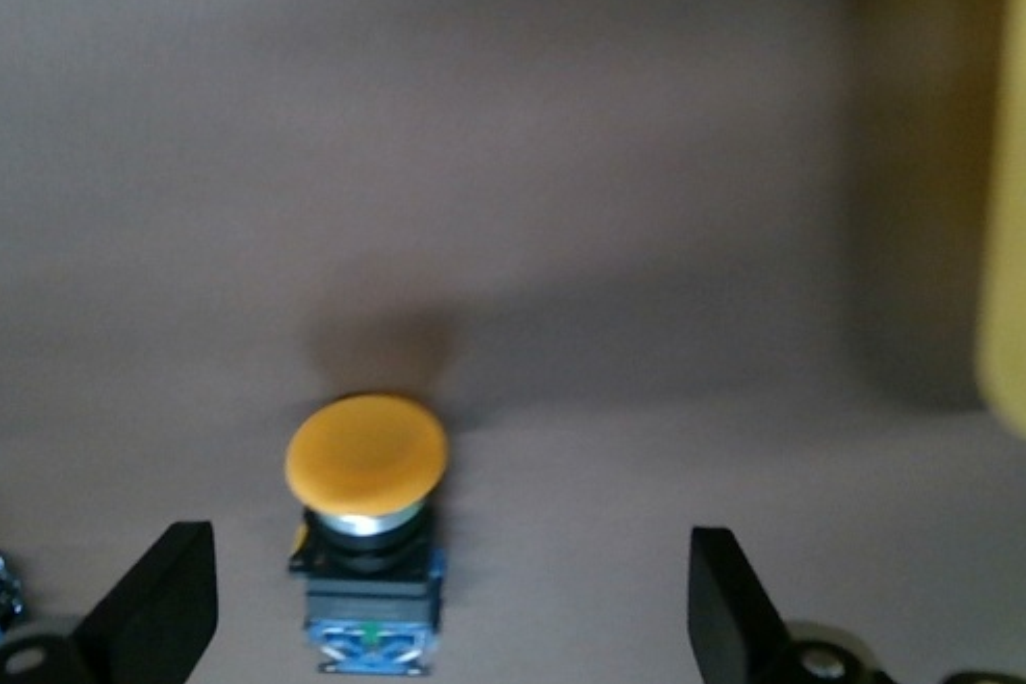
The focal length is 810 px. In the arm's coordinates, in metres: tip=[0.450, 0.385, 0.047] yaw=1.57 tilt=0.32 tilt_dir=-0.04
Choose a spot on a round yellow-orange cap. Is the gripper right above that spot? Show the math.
Round yellow-orange cap: at (369, 456)
Where the gripper would land: (474, 391)
Error right in the picture ≈ -0.024 m
Error up in the picture ≈ -0.005 m
Picture right, in the arm's axes = (cos(yaw), sin(yaw)) = (cos(1.57), sin(1.57)) = (0.001, 1.000)
Picture up, in the arm's axes = (-sin(yaw), cos(yaw)) = (-1.000, 0.001)
Move = error right * picture right + error up * picture up = -0.024 * (0.001, 1.000) + (-0.005) * (-1.000, 0.001) = (0.005, -0.024) m
Target = tip + move = (0.450, 0.385) + (0.005, -0.024) = (0.455, 0.361) m
Distance to move = sqrt(0.005^2 + (-0.024)^2) = 0.025 m
Lined up (within 0.02 m)? 0.025 >= 0.02, so no
